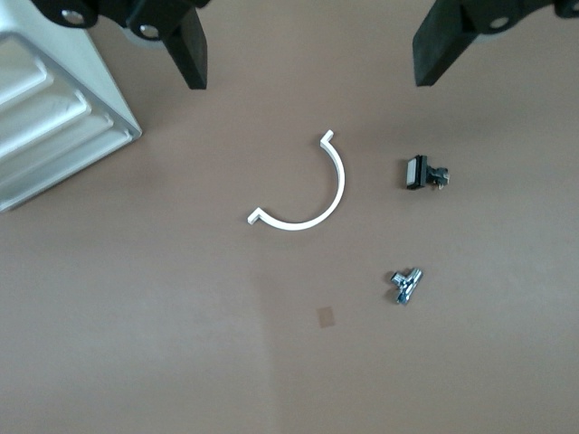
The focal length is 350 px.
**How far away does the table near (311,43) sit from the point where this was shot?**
Approximately 60.7 cm.

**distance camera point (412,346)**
Approximately 52.8 cm.

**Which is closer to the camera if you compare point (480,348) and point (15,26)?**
Point (15,26).

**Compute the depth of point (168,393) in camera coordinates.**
Approximately 53.2 cm.

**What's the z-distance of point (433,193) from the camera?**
Approximately 56.1 cm.

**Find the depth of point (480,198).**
Approximately 55.7 cm.

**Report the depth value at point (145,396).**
Approximately 53.3 cm.

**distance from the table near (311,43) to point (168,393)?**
Approximately 61.8 cm.

